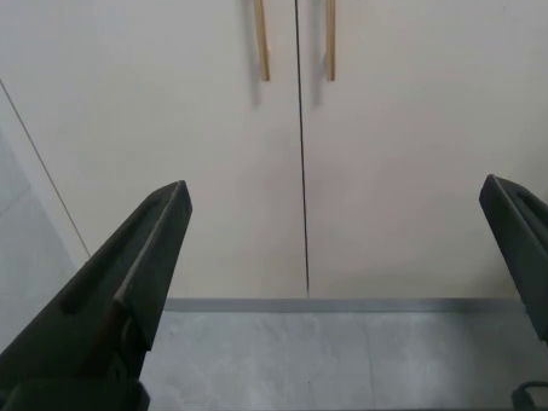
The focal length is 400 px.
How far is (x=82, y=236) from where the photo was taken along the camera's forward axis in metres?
0.73

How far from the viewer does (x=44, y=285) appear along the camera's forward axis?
2.285 ft

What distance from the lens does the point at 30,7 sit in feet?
1.62

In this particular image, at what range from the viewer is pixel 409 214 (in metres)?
0.65

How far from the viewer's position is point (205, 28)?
0.49 m

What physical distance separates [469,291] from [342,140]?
1.443 ft

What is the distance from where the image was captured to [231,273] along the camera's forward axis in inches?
30.47

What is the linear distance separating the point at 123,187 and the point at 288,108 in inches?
11.93

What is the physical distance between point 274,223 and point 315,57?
0.951ft

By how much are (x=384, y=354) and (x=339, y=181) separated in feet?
1.37

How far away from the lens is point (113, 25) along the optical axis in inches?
19.56

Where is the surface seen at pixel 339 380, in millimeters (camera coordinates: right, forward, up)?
(130, 773, -348)

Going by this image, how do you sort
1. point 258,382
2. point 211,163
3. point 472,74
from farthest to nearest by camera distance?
point 258,382 → point 211,163 → point 472,74

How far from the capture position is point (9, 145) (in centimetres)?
61.8

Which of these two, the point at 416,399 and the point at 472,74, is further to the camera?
the point at 416,399

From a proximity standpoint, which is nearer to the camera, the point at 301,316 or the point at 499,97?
the point at 499,97

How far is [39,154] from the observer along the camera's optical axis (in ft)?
2.06

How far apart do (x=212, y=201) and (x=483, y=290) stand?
0.56m

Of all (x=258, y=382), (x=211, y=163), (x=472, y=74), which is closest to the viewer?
(x=472, y=74)

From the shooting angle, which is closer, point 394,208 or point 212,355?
point 394,208

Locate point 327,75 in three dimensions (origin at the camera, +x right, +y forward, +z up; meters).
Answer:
(0.066, 0.488, 0.162)

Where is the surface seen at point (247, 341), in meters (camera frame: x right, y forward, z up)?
(-0.057, 0.865, -0.296)

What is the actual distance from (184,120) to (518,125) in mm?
470
